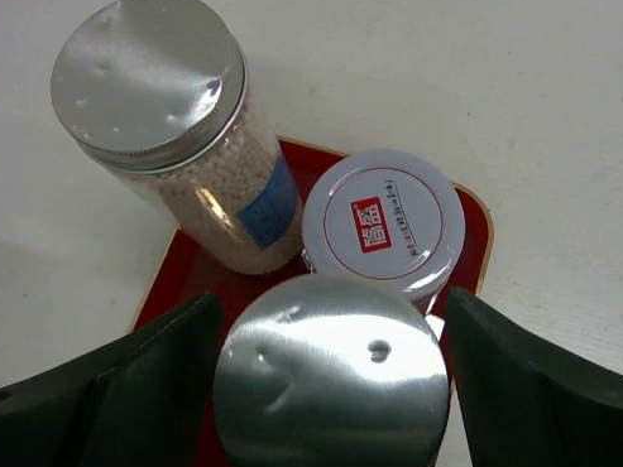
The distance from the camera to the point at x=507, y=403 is 91 mm.
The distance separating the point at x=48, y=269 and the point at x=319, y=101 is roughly 193 mm.
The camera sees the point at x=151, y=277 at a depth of 295 mm.
